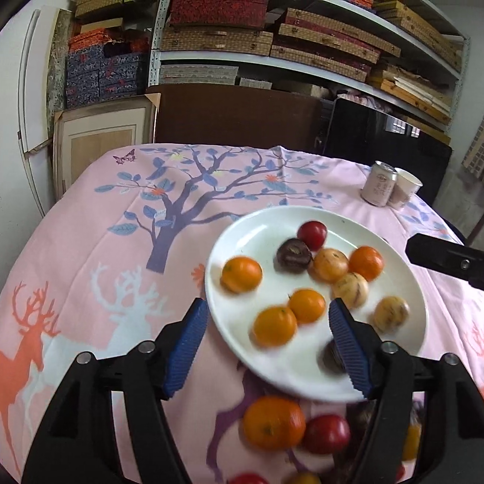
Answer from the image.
**Question:** Would the paper cup need a longer hook than the glossy red tomato @ <313, 232> to pull it in to the camera?
(a) no
(b) yes
**Answer:** b

**Question:** Would pushing the paper cup to the right, as seen from the camera, move it toward the glossy red tomato @ <313, 232>?
(a) no
(b) yes
**Answer:** a

**Question:** Would the paper cup survive a crop that discards the left half of the image?
(a) yes
(b) no
**Answer:** a

**Question:** In a depth visualization where nearer surfaces are drawn brighter, which would appear darker, the glossy red tomato @ <313, 232> or the paper cup?
(a) the glossy red tomato
(b) the paper cup
**Answer:** b

